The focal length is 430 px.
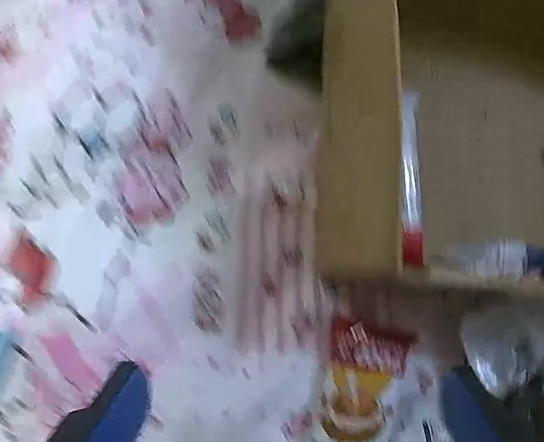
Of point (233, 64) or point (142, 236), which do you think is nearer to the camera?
point (142, 236)

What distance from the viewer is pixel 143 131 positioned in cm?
23.1

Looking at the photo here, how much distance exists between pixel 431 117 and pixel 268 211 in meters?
0.12

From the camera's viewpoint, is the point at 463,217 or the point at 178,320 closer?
the point at 178,320

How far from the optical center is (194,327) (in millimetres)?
193

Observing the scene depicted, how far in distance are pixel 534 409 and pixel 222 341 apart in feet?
0.57

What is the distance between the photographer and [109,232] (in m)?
0.20

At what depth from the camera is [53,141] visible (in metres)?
0.22

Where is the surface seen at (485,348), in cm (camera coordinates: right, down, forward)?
(11.2, 6.6, 19.8)

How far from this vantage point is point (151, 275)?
19.9cm

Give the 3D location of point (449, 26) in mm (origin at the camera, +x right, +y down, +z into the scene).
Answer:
(118, -135, 253)

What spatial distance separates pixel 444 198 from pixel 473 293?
5.8cm

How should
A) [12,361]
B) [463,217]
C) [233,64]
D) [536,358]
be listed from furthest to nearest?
[233,64] > [463,217] > [536,358] > [12,361]

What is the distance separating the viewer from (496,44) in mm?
259

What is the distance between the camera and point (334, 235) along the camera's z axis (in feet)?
0.62

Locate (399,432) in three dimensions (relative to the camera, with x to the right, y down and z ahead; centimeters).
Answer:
(6.1, 10.1, 18.1)

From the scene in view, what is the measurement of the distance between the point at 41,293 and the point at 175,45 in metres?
0.17

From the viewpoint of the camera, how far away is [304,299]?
211mm

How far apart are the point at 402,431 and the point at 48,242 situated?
0.20m

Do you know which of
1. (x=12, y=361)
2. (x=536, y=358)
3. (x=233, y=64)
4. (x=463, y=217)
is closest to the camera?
(x=12, y=361)

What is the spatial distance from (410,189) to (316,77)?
0.10m

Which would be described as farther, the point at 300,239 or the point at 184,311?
the point at 300,239

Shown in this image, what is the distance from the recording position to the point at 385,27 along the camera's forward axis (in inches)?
5.52
